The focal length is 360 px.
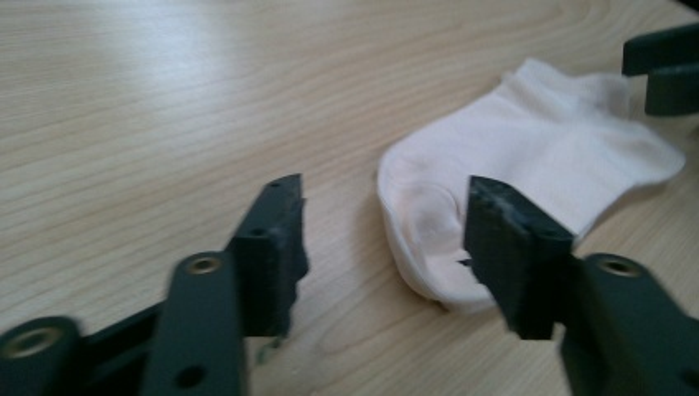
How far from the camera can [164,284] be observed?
0.11m

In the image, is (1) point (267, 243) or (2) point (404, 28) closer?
(1) point (267, 243)

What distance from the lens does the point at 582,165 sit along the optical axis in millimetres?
174

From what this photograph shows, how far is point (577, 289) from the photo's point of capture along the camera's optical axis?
6.4 centimetres

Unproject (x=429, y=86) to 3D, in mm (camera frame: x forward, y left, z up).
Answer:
(203, -46, 63)

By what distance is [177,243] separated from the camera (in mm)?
116

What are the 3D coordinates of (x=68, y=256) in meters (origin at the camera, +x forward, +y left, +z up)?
(0.107, 0.084, -0.018)

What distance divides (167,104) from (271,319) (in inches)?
4.63

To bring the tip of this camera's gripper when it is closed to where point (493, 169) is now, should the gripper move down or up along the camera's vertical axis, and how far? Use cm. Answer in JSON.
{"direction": "up", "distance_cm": 1.9}

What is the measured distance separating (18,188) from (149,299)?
0.06 meters

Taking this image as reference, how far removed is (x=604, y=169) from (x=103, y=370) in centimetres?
20.9

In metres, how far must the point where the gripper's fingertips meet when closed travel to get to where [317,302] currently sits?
0.03

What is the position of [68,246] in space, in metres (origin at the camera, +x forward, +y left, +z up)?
(0.108, 0.086, -0.015)

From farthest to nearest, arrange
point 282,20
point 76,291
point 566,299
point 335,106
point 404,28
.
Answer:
point 404,28 → point 282,20 → point 335,106 → point 76,291 → point 566,299

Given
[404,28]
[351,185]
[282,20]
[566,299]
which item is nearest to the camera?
[566,299]

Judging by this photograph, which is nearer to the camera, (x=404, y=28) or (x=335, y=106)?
(x=335, y=106)

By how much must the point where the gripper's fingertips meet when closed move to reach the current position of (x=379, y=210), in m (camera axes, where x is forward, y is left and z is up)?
(0.029, -0.002, 0.001)

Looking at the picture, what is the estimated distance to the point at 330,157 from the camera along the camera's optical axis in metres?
0.15

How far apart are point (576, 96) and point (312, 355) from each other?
0.662ft

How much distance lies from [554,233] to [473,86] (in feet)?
0.54

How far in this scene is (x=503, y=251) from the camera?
0.256 feet

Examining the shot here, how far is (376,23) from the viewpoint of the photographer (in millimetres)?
234

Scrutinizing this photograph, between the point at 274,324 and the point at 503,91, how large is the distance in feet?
0.58

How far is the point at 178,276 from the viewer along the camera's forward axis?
65mm

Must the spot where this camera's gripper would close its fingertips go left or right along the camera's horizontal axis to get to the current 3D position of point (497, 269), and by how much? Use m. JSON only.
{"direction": "right", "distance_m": 0.023}

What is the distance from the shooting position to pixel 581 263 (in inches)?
2.58
